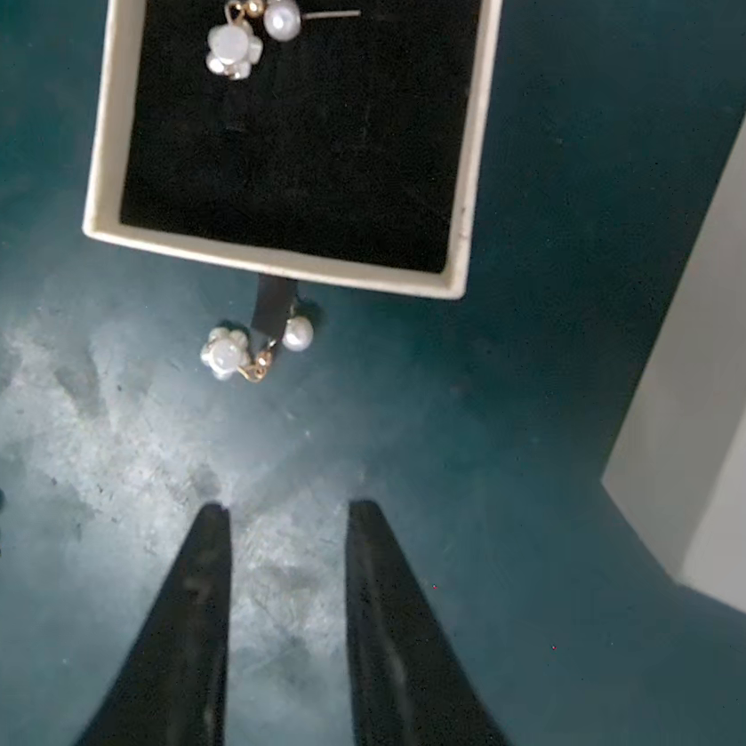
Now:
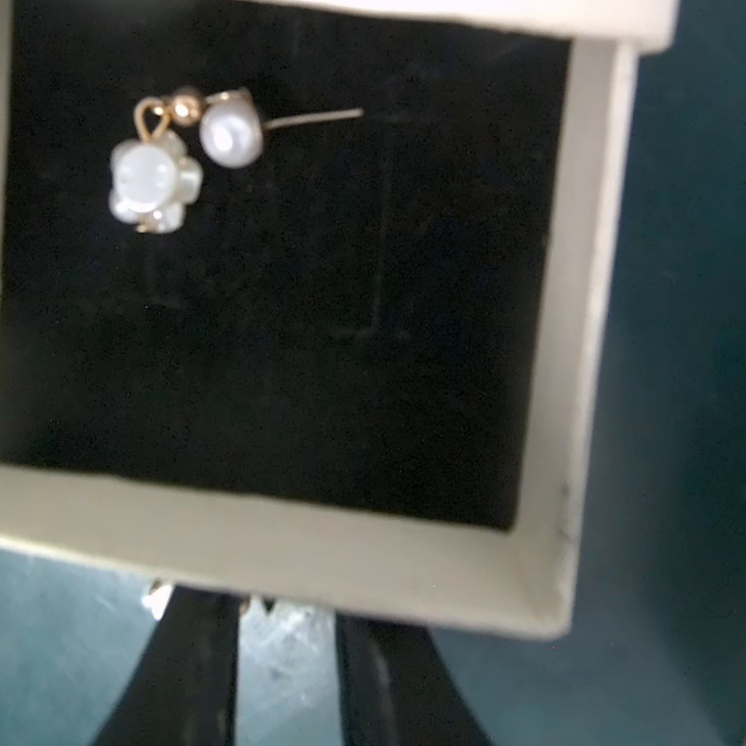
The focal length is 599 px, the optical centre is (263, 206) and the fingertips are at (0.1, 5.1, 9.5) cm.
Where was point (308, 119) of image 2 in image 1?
[327, 15]
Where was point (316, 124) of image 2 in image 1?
[333, 19]
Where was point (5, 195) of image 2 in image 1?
[140, 59]
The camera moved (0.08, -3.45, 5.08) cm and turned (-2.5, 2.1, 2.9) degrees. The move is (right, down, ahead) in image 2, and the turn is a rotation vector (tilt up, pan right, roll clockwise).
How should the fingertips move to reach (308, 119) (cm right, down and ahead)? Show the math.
Same point in image 1: (327, 15)
Lens distortion: small, but non-square pixels can throw off triangulation
Depth by eye: about 8.2 cm
Right of the camera = (x - centre x) * depth / focal length = (308 - 263) * 8.2 / 599 = 0.6 cm
Down from the camera = (y - centre y) * depth / focal length = (119 - 206) * 8.2 / 599 = -1.2 cm
Offset = (right, down, depth) - fingertips = (0.6, -1.2, 8.2) - (0.1, 5.1, 9.5) = (0.5, -6.3, -1.3) cm
Would the fingertips close on that exact spot? no
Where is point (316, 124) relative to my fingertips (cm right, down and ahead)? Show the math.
Same point in image 1: (333, 19)
Lens distortion: small, but non-square pixels can throw off triangulation
Depth by eye: about 8.3 cm
Right of the camera = (x - centre x) * depth / focal length = (316 - 263) * 8.3 / 599 = 0.7 cm
Down from the camera = (y - centre y) * depth / focal length = (124 - 206) * 8.3 / 599 = -1.1 cm
Offset = (right, down, depth) - fingertips = (0.7, -1.1, 8.3) - (0.1, 5.1, 9.5) = (0.6, -6.2, -1.2) cm
Would the fingertips close on that exact spot? no
